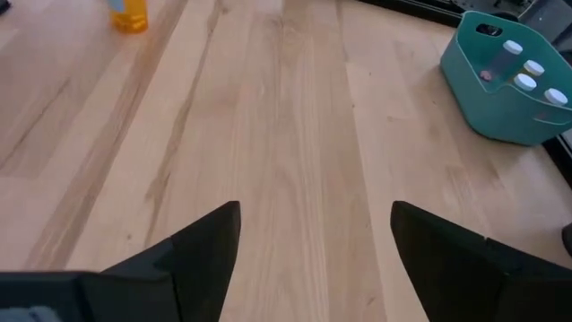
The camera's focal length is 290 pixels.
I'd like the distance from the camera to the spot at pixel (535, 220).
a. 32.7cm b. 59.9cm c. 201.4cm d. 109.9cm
a. 32.7cm
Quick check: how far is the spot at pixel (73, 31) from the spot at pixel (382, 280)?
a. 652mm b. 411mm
b. 411mm
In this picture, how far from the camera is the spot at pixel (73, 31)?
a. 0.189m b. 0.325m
b. 0.325m
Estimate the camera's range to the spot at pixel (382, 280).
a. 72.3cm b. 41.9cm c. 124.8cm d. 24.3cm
d. 24.3cm
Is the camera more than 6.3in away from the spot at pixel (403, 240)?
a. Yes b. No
b. No
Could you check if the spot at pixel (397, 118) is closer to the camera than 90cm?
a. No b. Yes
b. Yes
